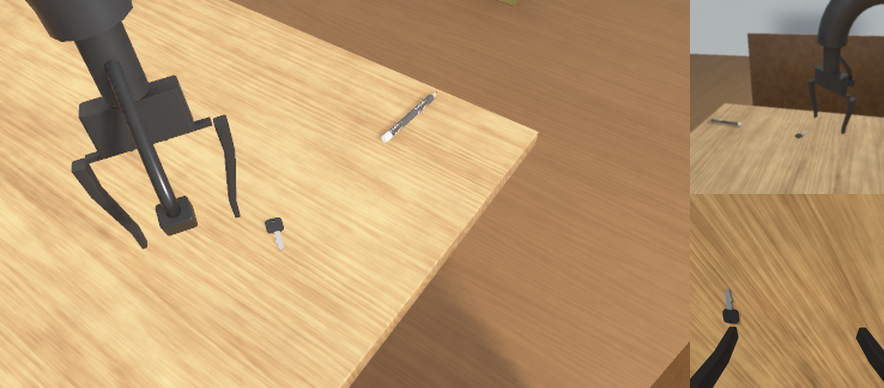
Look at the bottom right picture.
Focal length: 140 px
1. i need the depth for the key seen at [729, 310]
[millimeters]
200
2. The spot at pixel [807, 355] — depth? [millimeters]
216
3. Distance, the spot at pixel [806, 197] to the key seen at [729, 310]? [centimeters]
16.7
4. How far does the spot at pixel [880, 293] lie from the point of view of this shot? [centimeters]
17.1
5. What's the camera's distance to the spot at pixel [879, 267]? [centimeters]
16.1
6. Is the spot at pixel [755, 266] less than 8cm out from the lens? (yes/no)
No.
